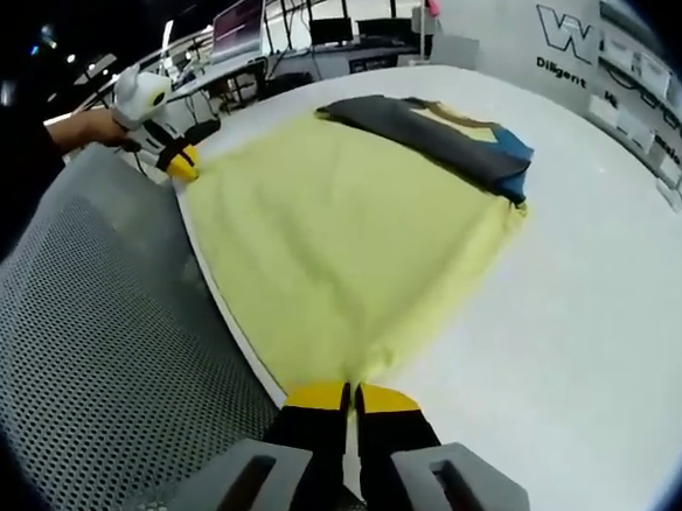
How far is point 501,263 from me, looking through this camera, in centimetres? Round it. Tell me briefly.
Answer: Measured from the camera, point 501,263 is 15 centimetres away.
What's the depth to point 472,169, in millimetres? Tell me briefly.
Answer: Looking through the camera, point 472,169 is about 215 millimetres away.
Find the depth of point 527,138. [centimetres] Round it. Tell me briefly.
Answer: Point 527,138 has a depth from the camera of 29 centimetres.
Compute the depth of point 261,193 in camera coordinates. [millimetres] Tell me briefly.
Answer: Seen from the camera, point 261,193 lies at a depth of 242 millimetres.
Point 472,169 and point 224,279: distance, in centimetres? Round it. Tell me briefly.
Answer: The real-world distance between point 472,169 and point 224,279 is approximately 25 centimetres.
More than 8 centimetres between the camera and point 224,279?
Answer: yes
